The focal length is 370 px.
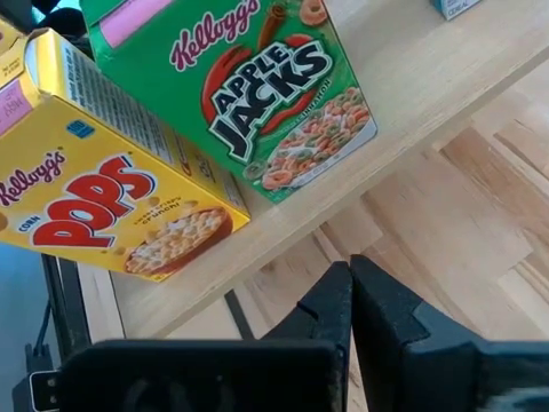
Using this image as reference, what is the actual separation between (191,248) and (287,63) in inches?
4.80

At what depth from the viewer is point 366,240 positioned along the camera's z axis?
33.8 centimetres

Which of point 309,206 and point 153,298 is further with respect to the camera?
point 153,298

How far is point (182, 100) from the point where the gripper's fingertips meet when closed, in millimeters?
85

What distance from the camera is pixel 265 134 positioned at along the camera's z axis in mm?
168

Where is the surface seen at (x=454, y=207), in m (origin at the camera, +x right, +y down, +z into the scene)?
(0.159, 0.001, 0.311)

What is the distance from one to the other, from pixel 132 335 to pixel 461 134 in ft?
1.031

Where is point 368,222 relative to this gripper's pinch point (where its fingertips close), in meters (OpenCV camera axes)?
(0.068, -0.003, 0.236)

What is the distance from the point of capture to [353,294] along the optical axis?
3.35 inches

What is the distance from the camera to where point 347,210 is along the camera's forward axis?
0.358 m

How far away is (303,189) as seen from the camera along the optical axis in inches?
8.32

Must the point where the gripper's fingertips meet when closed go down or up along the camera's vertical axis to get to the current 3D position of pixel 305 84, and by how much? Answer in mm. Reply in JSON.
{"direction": "up", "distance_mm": 69}

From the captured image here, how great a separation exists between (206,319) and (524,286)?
0.960ft

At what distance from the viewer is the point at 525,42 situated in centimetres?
18.1

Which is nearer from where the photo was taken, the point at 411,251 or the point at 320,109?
the point at 320,109

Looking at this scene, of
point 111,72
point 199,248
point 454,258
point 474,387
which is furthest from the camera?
point 454,258

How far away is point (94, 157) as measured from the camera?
0.148 meters

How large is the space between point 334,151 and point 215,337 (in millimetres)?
255

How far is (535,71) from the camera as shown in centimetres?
31.9

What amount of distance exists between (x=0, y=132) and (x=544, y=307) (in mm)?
331

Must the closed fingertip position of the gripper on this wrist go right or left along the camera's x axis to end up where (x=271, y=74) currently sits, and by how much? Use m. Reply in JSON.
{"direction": "left", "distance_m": 0.023}

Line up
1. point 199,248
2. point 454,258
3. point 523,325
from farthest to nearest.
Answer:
point 454,258, point 523,325, point 199,248

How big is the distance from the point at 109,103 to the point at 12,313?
2.613m

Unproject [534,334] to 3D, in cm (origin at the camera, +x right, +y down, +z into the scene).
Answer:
(19.1, 9.5, 25.2)

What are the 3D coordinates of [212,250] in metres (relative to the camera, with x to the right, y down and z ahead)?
(-0.036, 0.026, 0.226)

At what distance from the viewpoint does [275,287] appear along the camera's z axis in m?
0.364

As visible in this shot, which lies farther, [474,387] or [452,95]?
[452,95]
